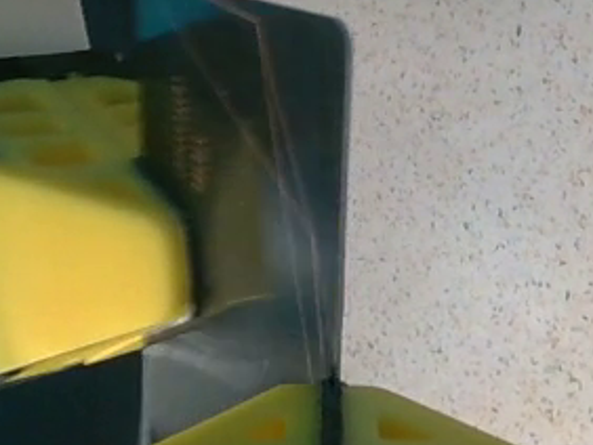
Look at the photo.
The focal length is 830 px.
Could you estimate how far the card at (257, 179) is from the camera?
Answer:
Depth: 103mm.
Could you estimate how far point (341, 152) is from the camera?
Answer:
Depth: 89mm.
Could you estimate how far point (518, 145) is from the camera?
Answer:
Depth: 389mm.
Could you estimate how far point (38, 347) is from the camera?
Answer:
Depth: 126mm.
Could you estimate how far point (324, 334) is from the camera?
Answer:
Depth: 96mm.
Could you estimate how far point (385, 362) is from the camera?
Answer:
Depth: 507mm.
